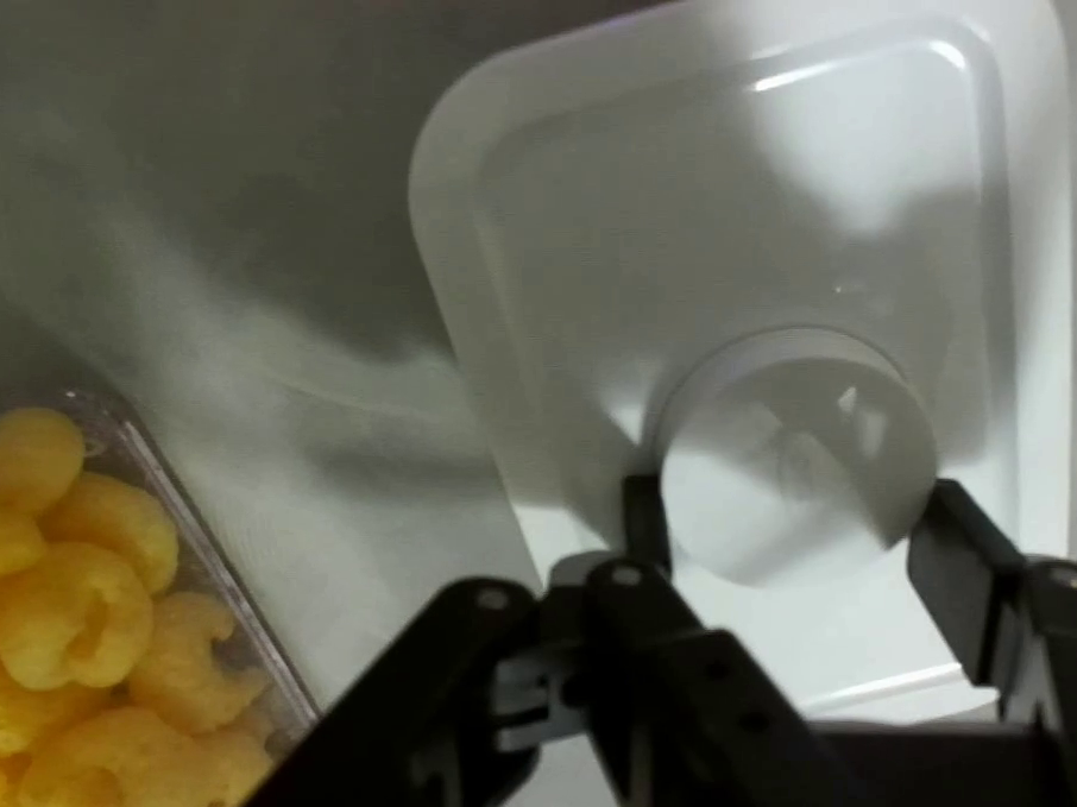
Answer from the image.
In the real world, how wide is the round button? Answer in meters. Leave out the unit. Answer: 0.048
